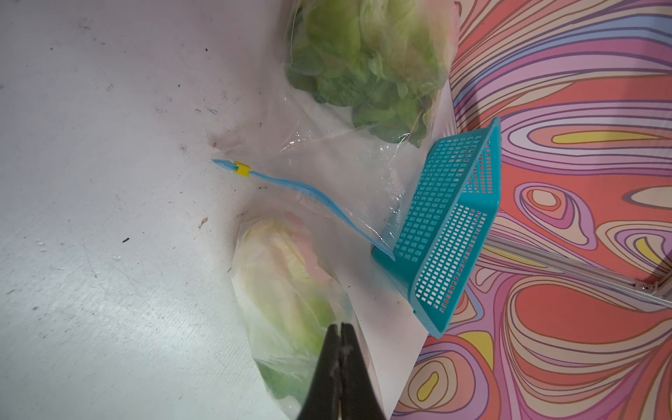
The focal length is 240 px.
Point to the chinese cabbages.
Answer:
[279, 261]

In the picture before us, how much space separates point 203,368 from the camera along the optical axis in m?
0.25

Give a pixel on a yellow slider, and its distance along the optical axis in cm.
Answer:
(241, 169), 22.6 cm

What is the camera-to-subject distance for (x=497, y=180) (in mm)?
521

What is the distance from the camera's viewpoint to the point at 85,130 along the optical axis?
15.4 cm

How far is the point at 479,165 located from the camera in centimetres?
51.2

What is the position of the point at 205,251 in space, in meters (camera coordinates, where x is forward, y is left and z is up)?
(0.223, 0.125, -0.040)

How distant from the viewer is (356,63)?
198mm

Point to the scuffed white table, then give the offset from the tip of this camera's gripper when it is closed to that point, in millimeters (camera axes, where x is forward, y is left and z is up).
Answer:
(109, 181), offset (72, 162, 67)

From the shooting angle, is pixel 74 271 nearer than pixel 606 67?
Yes

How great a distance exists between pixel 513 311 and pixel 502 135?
52.6 centimetres

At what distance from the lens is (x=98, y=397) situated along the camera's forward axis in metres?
0.19

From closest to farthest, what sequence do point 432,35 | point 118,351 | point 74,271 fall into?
point 74,271, point 118,351, point 432,35

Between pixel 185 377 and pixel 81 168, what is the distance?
0.20 meters

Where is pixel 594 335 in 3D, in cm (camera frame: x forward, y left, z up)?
(62.6, -68.7, -32.2)

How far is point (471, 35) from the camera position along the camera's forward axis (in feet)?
1.41

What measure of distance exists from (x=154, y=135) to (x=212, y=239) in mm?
94

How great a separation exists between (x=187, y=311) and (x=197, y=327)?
2.2 centimetres

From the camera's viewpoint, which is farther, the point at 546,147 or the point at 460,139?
the point at 546,147

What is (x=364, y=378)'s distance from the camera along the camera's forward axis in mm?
67
